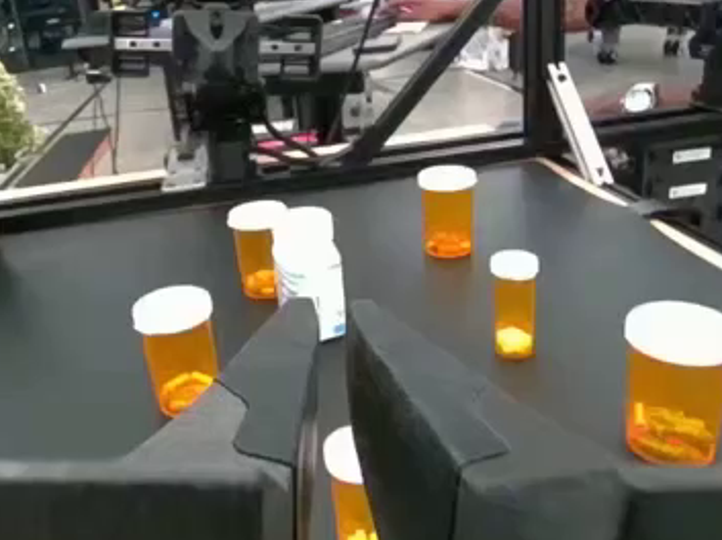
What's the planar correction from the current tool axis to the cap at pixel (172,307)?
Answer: 6.3 centimetres left, then 12.2 centimetres down.
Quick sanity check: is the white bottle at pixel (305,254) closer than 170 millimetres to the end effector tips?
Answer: No.
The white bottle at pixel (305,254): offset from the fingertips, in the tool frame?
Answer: 1.6 centimetres right, then 11.2 centimetres down, then 30.1 centimetres forward.
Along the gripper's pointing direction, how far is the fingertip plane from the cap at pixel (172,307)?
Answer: About 24.5 centimetres.
